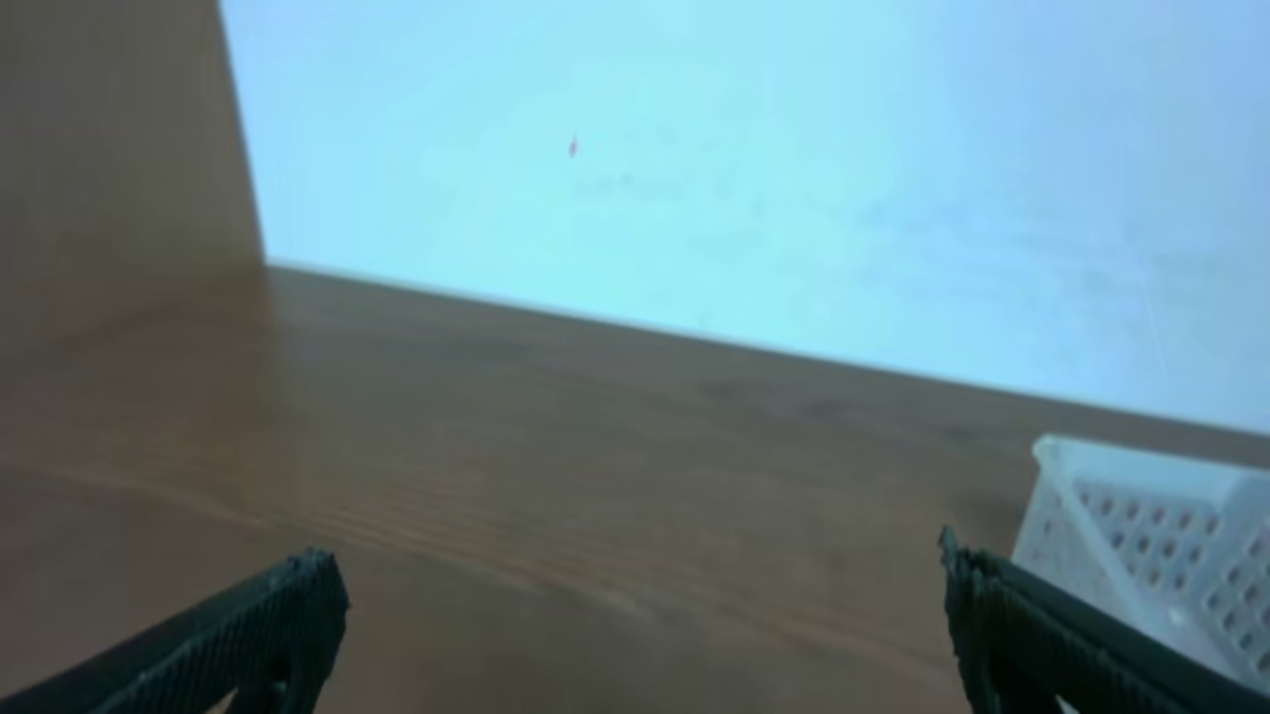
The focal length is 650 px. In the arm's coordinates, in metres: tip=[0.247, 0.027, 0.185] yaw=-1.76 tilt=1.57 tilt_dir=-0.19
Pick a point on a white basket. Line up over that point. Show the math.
White basket: at (1143, 534)
Going straight down, the gripper lands: below the image
Error right in the image: about 0.298 m
Error up in the image: about 0.207 m
Image right, in the arm's axes = (cos(yaw), sin(yaw)) = (cos(-1.76), sin(-1.76)) = (-0.188, -0.982)
Image up, in the arm's axes = (-sin(yaw), cos(yaw)) = (0.982, -0.188)
Move = error right * image right + error up * image up = 0.298 * (-0.188, -0.982) + 0.207 * (0.982, -0.188) = (0.147, -0.332) m
Target = tip + move = (0.247, 0.027) + (0.147, -0.332) = (0.394, -0.305) m
Distance to move = sqrt(0.147^2 + (-0.332)^2) = 0.363 m
Lined up to begin with (within 0.02 m)? 0.363 >= 0.02, so no
